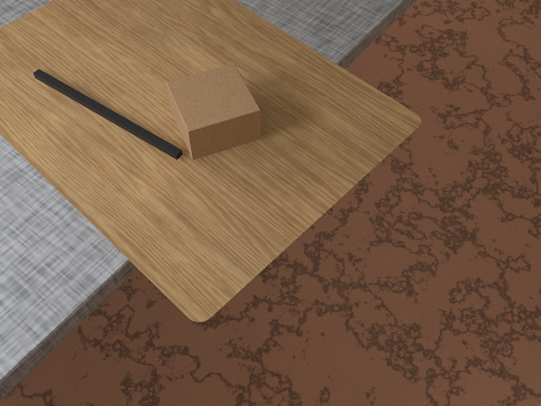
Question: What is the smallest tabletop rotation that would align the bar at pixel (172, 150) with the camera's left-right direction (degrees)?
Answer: 34

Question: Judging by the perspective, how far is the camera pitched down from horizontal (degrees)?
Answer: 55

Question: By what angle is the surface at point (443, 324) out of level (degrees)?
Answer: 0

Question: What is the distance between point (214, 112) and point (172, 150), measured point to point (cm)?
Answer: 7.1

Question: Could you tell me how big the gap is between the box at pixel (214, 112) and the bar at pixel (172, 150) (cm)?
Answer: 0.8

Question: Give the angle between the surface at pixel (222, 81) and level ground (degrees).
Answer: 0

